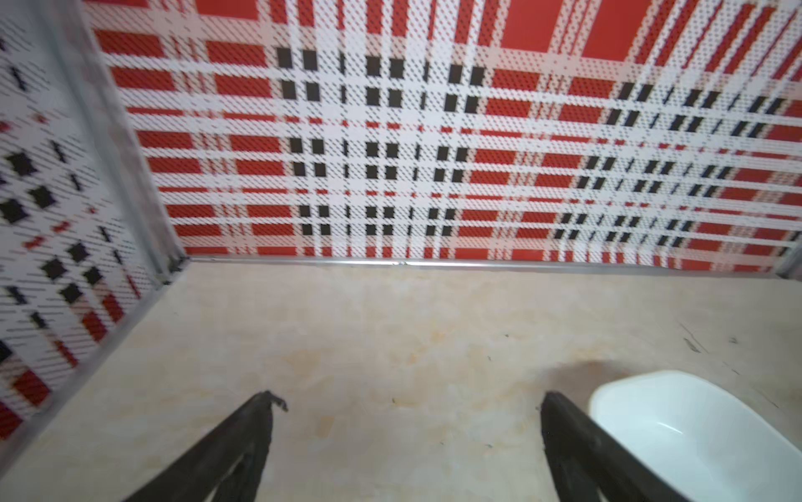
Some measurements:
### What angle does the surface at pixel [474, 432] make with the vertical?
90°

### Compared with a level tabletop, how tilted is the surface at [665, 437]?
7°

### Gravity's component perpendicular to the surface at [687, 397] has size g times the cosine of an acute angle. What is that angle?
81°

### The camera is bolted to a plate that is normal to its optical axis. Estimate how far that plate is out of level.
56°

